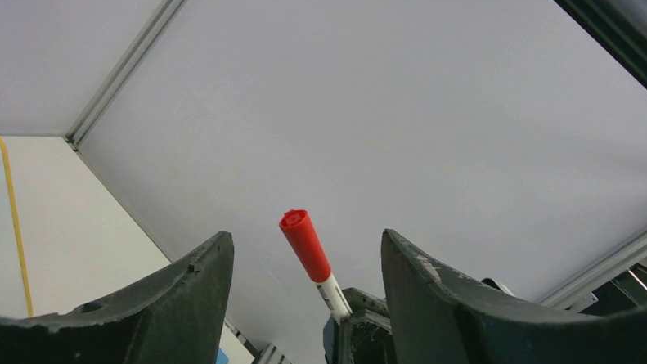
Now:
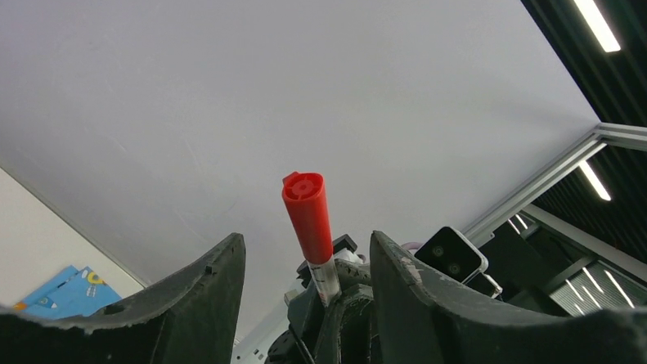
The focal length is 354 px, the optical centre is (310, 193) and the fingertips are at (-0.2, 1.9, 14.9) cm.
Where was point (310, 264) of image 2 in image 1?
[315, 283]
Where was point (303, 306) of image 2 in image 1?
[329, 333]
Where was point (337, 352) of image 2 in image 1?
out of view
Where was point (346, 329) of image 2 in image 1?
[359, 352]
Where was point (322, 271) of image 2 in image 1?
[325, 290]
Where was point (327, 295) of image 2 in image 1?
[337, 315]
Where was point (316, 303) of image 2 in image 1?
[334, 326]
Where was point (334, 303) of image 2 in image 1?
[342, 323]
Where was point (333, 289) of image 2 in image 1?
[340, 308]
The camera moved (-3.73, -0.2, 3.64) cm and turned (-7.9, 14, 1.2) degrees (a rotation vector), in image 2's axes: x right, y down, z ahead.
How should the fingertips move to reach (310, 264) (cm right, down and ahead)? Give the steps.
Same point in image 1: (315, 283)
Lens distortion: small
Corrected for the turn = (315, 283) rotated by (7.9, -14, -1.2) degrees = (229, 235)
Disparity in x = 229 - 310 = -81 px
Pixels from centre = 229 - 310 = -81 px
Depth = (focal length * move right - pixels from centre * move ahead) / disparity = (354 * (-3.73) - (-81) * 3.64) / (-81) = (-1320.42 - (-294.84)) / (-81) = -1025.58 / (-81) = 12.7 cm
Right of the camera = (x - centre x) * depth / focal length = (310 - 310) * 12.7 / 354 = 0.0 cm
Down from the camera = (y - centre y) * depth / focal length = (264 - 193) * 12.7 / 354 = 2.5 cm
Offset = (right, down, depth) - fingertips = (0.0, 2.5, 12.7) - (-0.2, 1.9, 14.9) = (0.2, 0.6, -2.2) cm
Would closing now pinch that exact spot? maybe
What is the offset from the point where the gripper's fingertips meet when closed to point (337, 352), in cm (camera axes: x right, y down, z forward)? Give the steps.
Same point in image 1: out of view, so can't triangulate
Depth ≈ 17.4 cm
Right of the camera = (x - centre x) * depth / focal length = (337 - 310) * 17.4 / 354 = 1.3 cm
Down from the camera = (y - centre y) * depth / focal length = (352 - 193) * 17.4 / 354 = 7.8 cm
Offset = (right, down, depth) - fingertips = (1.3, 7.8, 17.4) - (-0.2, 1.9, 14.9) = (1.5, 5.9, 2.5) cm
Would closing now pinch that exact spot? no
